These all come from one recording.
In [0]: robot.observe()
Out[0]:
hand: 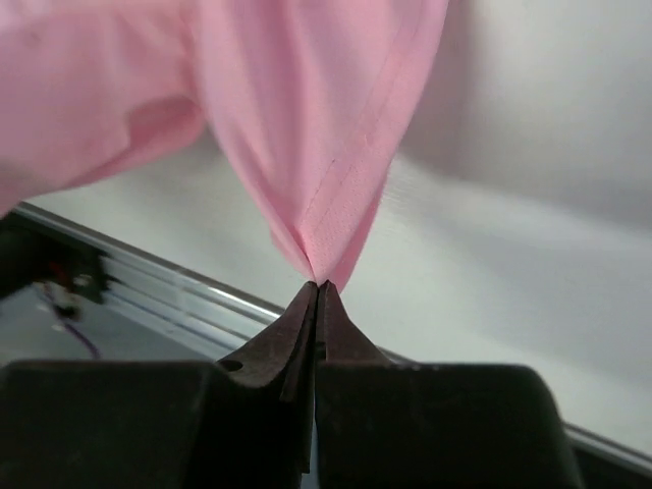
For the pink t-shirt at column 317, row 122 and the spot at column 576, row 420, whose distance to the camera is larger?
spot at column 576, row 420
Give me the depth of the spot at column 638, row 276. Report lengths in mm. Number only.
180
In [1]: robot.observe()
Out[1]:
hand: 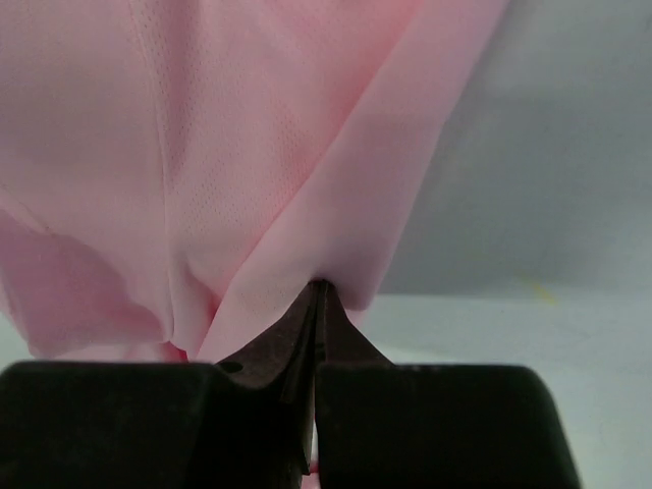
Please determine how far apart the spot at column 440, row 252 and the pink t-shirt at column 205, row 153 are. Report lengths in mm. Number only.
78
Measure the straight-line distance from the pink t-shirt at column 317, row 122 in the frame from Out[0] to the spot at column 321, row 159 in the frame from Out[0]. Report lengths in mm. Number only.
18
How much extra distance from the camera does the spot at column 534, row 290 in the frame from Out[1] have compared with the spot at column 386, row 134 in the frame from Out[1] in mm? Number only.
24
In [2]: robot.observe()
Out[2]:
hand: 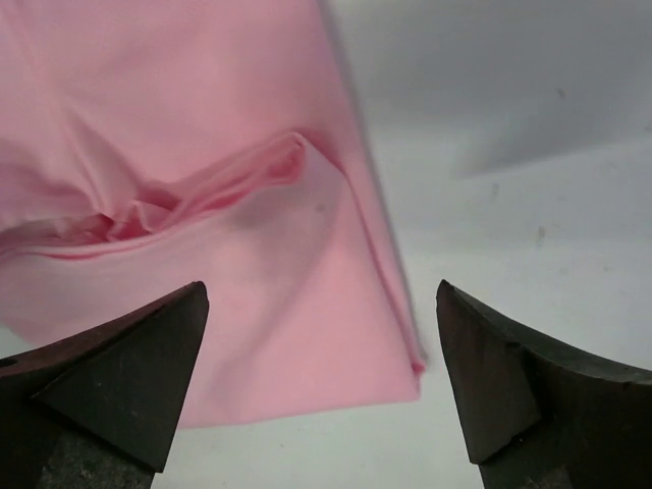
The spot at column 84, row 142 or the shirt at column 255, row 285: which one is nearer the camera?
spot at column 84, row 142
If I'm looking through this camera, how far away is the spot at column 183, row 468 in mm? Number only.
375
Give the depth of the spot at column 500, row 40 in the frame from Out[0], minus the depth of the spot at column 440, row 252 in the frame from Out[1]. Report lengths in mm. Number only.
33
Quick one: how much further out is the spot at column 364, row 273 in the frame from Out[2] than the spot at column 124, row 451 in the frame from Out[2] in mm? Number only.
119
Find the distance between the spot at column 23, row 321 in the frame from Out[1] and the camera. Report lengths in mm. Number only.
194
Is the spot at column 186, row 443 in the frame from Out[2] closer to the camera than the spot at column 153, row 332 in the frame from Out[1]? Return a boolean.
false
